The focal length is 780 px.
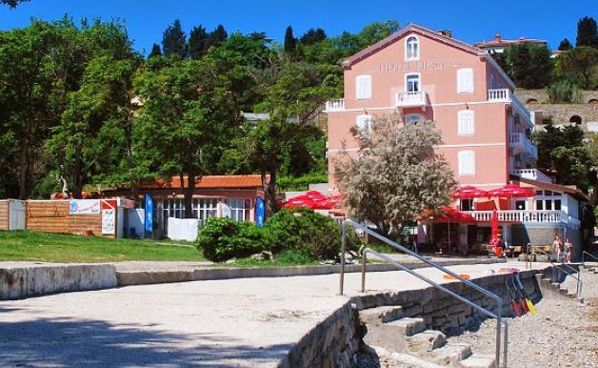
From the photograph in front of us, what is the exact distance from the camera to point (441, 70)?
4399cm

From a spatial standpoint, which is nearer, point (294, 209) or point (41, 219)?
point (294, 209)

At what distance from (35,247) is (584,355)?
13567mm

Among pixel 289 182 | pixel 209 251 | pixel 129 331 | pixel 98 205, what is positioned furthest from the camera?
pixel 289 182

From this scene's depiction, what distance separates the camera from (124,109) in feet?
134

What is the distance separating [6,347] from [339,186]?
32.4 meters

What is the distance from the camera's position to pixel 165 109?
3758 cm

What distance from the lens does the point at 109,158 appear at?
41002 millimetres

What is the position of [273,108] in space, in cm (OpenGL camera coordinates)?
(-130, 392, -4050)

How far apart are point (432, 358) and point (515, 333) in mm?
8552

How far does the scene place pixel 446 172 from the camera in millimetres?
36040

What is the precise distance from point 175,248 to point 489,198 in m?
19.2

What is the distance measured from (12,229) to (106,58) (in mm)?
12815

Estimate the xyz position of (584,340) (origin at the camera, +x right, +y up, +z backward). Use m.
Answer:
(6.19, -3.40, -16.62)

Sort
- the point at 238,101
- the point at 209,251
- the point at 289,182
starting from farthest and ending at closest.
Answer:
1. the point at 289,182
2. the point at 238,101
3. the point at 209,251

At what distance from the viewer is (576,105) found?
73160 millimetres

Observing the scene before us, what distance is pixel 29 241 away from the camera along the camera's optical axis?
22.0 meters

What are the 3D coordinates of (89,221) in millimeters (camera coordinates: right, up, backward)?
(-9140, -1650, -34024)

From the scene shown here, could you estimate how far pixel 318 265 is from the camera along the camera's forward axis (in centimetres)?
1731

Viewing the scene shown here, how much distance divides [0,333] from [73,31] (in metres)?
53.9

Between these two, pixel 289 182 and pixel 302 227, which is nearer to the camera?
pixel 302 227

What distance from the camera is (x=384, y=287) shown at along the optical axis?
1293cm
